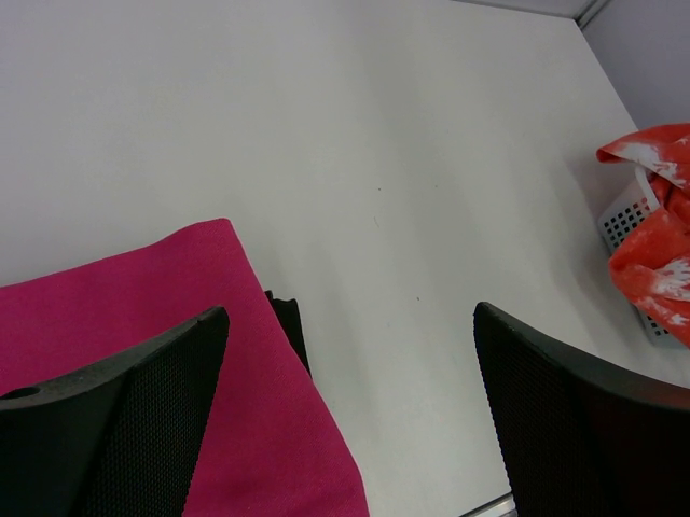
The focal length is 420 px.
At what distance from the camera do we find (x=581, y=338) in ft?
1.685

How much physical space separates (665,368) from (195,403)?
2.054ft

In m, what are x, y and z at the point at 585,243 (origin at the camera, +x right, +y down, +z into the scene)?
(0.326, -0.023, 0.582)

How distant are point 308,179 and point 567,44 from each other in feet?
2.085

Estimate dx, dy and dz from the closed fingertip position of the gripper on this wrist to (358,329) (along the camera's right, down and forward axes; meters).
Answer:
(0.009, 0.050, 0.272)

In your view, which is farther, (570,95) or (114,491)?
(570,95)

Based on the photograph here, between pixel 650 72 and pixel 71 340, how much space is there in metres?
0.987

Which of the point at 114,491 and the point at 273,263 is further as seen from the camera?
the point at 273,263

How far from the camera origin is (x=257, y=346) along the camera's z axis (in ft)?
0.859

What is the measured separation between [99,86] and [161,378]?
0.446 meters

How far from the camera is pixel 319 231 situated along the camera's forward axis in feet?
1.476

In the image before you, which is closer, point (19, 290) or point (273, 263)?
point (19, 290)

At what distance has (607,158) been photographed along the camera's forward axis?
0.563 m

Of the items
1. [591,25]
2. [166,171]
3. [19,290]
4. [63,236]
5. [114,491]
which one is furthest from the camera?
[591,25]

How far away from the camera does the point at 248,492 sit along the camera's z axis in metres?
0.245

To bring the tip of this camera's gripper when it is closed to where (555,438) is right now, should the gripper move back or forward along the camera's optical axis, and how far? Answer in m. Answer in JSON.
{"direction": "back", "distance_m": 0.060}

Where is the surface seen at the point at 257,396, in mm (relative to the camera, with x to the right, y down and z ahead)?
(-57, 83, 256)

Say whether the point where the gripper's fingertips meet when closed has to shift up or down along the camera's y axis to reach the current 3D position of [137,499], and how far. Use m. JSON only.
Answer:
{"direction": "down", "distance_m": 0.032}

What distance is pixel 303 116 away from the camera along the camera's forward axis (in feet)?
1.653

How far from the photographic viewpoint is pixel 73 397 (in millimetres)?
70

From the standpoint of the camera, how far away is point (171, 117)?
0.444 meters

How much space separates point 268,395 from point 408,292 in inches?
9.18

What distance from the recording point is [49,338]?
256mm

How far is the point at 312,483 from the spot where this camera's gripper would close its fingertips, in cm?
15.5

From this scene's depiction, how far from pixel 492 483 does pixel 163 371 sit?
1.324 ft

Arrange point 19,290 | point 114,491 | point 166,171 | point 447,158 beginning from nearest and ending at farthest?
point 114,491 < point 19,290 < point 166,171 < point 447,158

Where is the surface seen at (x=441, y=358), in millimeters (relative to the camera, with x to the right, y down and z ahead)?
(94, 102, 440)
